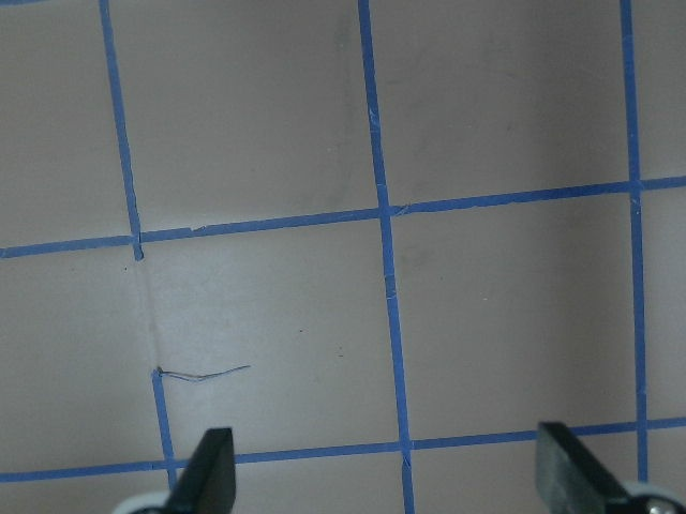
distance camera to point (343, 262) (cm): 48.8
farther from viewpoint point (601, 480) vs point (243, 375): point (243, 375)
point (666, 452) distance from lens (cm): 50.0
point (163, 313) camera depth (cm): 50.0
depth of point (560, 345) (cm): 49.1
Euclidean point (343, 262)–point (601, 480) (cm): 38.3
